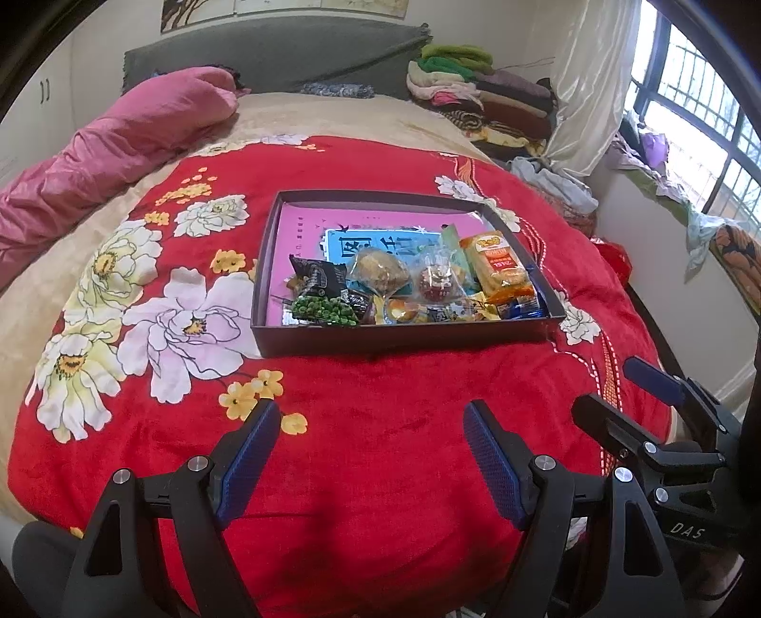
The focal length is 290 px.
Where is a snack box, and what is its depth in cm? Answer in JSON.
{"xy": [299, 215], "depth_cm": 34.8}
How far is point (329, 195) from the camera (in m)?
0.36
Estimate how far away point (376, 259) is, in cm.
26.3
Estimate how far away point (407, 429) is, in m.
0.21
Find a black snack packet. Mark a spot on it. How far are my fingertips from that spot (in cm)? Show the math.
Where the fingertips would meet: pixel (374, 402), depth ≈ 13.1 cm
Black snack packet: pixel (326, 280), depth ≈ 20.9 cm
Ahead = object depth − fingertip depth = 20.9 − 13.1 = 7.8 cm
Right of the fingertips ≈ -3.5 cm
Down from the fingertips ≈ -6.8 cm
Total distance = √(ahead² + right² + down²) = √(7.8² + (-3.5)² + (-6.8)²) = 10.9 cm
